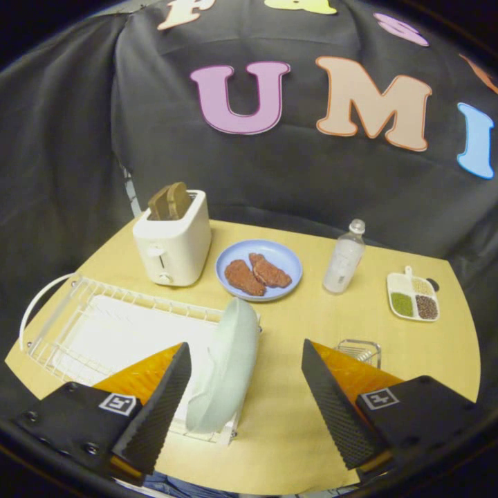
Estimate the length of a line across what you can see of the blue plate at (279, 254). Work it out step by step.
Physical span ≈ 20.5 cm
Opposite edges: (216, 270), (301, 270)
Apparent span = 301 − 216 = 85 px
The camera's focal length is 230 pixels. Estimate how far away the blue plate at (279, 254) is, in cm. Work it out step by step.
Depth = focal length × physical span / apparent span = 230 × 20.5 / 85 = 55.5 cm
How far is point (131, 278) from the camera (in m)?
0.52
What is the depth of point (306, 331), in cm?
41.7
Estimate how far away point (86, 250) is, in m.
0.71
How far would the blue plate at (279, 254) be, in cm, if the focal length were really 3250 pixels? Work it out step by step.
Depth = focal length × physical span / apparent span = 3250 × 20.5 / 85 = 783.8 cm
